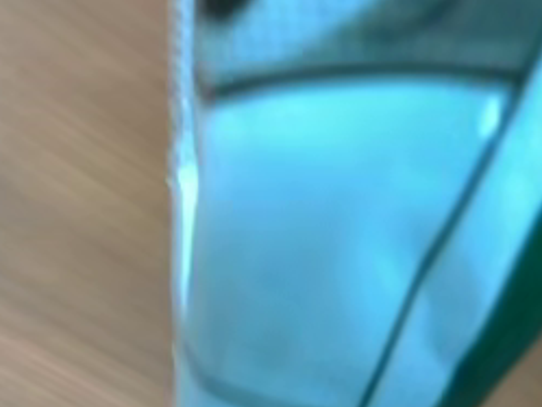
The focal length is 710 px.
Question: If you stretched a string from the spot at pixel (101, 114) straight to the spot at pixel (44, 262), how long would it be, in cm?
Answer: Roughly 8 cm in a straight line.

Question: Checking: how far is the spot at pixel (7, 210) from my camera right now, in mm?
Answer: The depth is 312 mm.

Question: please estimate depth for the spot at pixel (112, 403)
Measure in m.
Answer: About 0.31 m.

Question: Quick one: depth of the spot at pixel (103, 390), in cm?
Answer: The depth is 31 cm.

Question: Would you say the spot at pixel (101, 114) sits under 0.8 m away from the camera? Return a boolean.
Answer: True

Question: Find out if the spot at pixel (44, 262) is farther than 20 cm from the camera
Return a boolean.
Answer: True

